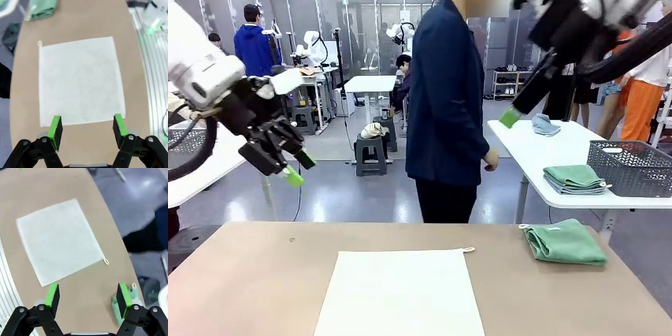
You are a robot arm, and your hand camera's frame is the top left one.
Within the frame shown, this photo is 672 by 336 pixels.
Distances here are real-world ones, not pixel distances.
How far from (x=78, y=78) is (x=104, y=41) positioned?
0.201 metres

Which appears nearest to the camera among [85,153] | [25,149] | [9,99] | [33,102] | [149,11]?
[25,149]

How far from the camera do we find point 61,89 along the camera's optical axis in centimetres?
50.2

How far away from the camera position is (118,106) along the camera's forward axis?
0.469 m

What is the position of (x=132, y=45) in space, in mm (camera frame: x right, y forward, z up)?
(215, 522, 172)

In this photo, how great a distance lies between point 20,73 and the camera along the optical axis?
53.8cm

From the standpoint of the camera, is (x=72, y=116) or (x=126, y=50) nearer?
(x=72, y=116)

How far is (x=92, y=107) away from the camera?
476 millimetres

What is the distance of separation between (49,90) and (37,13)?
434 mm

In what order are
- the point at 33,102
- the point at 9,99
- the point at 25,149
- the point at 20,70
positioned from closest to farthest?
the point at 25,149
the point at 33,102
the point at 20,70
the point at 9,99

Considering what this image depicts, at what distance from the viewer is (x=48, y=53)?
0.546m

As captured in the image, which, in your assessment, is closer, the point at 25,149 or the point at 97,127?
the point at 25,149

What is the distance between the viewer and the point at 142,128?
1.442 ft

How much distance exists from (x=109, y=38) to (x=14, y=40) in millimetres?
1072

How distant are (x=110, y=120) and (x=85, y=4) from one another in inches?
23.49

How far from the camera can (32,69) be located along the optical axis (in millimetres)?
536

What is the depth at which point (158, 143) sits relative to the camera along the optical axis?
0.273 feet

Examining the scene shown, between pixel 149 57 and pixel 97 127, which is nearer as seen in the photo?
pixel 97 127

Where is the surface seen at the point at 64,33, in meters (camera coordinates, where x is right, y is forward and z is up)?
(-0.093, 0.565, 0.239)

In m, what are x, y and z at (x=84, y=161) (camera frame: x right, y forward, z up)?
(-0.001, 0.431, -0.300)

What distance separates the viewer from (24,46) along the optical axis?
573 mm

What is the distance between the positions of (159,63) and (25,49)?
2.376ft
